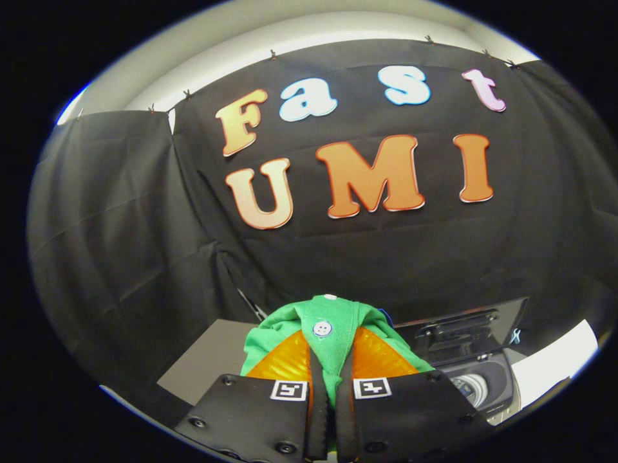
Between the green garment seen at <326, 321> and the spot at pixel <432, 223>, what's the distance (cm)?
about 81.3 centimeters
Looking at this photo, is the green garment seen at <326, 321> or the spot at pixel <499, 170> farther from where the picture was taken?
the spot at pixel <499, 170>
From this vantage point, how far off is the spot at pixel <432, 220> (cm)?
about 75.6 centimeters
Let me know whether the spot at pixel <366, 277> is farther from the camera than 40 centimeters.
yes
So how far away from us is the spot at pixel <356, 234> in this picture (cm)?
about 86.4 centimeters
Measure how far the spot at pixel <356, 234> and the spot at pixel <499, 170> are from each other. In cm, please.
about 74.1 centimeters
